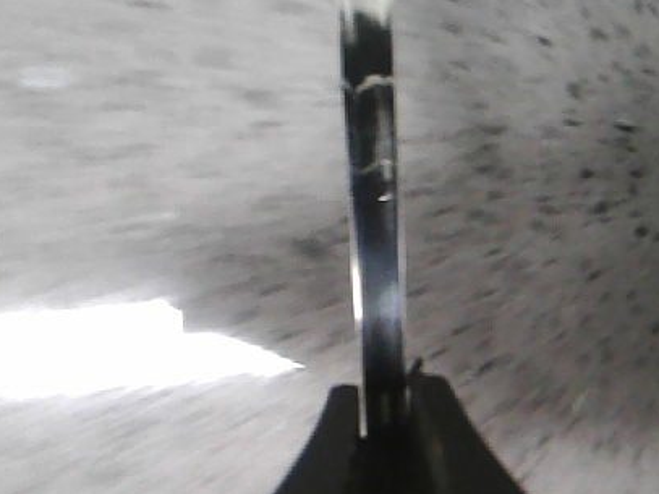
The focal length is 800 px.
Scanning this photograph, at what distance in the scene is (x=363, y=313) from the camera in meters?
0.102

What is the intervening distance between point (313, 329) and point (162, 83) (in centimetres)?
5.4

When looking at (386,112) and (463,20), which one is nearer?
(386,112)

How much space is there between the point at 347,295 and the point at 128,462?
0.183ft

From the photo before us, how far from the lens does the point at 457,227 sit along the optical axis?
0.147m

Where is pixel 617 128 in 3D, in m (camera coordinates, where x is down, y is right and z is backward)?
(-0.021, 0.052, -0.141)

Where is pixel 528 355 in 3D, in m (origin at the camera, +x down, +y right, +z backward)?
(0.021, 0.038, -0.150)

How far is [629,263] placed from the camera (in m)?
0.145

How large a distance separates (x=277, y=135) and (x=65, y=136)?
0.039 m

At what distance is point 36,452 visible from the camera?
164 mm

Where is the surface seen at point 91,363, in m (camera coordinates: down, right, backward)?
(0.023, -0.046, -0.160)

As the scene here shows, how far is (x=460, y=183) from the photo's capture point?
145 millimetres

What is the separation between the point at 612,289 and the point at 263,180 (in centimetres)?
6.8

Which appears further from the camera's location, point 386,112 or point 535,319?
point 535,319

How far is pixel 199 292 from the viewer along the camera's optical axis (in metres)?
0.155

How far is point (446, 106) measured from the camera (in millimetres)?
143

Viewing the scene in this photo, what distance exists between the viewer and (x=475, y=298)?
5.88 inches

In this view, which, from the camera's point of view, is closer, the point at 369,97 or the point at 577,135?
the point at 369,97

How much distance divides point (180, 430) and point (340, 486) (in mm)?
82

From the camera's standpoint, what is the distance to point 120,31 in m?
0.146
